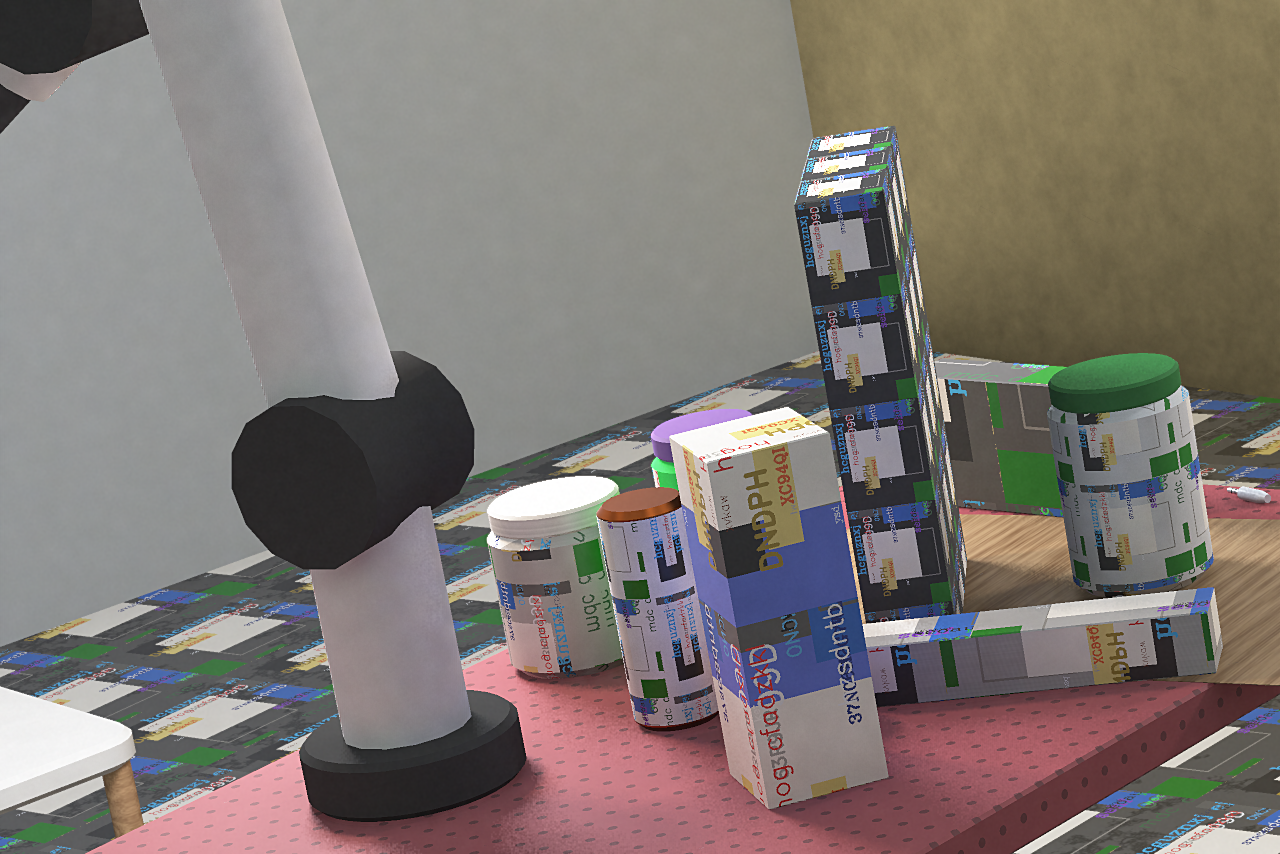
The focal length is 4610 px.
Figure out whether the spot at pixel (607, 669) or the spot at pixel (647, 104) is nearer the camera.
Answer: spot at pixel (607, 669)
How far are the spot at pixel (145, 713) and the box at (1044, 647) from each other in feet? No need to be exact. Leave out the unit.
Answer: 11
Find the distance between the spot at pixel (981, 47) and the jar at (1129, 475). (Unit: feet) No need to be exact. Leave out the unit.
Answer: 13
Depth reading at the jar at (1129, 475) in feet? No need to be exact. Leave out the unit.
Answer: 9
